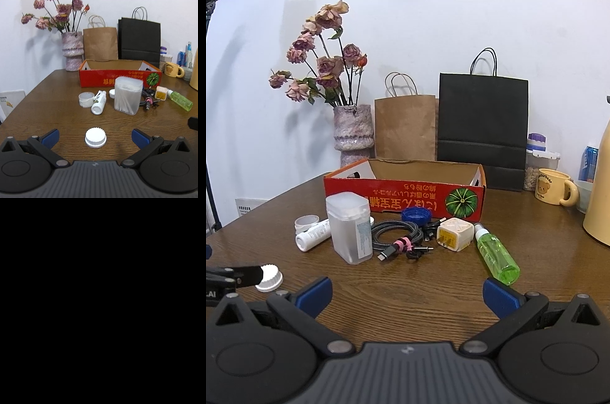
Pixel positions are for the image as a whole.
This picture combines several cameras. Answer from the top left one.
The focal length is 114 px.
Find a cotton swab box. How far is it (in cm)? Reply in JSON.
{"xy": [127, 95], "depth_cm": 25.8}
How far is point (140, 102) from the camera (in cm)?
30.5
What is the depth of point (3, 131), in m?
0.23
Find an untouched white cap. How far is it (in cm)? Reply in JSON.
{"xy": [95, 137], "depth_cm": 20.3}
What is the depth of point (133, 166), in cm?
5.6
